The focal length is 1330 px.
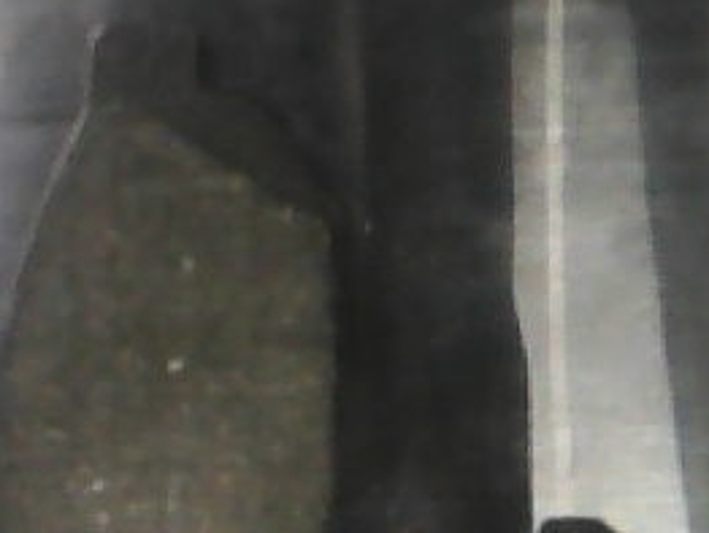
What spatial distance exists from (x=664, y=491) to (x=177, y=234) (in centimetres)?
5.7

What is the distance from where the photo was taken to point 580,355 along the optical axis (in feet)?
0.449

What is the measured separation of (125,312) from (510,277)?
4.0cm

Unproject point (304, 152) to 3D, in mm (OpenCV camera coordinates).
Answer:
(-5, -11, 130)

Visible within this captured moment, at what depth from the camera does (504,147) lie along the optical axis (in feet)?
0.438

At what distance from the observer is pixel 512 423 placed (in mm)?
137

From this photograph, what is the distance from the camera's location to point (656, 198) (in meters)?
0.136

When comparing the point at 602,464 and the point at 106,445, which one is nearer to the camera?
the point at 106,445

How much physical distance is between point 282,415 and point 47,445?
2.1cm

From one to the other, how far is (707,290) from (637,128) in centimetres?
1.8

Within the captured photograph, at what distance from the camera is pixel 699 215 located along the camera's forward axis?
13.6 centimetres

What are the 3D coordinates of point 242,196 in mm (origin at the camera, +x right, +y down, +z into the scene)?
(-10, -6, 119)

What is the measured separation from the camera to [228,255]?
119 millimetres

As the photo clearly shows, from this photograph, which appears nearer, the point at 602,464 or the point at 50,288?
the point at 50,288

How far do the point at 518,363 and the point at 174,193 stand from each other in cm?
4.0

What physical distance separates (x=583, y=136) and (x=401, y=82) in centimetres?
1.9

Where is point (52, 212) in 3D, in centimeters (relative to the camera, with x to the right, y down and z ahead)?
(-2.7, -0.5, 11.9)

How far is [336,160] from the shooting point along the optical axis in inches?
5.20

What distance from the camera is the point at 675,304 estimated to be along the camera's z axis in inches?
5.40

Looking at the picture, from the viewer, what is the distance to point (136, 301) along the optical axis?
4.66 inches
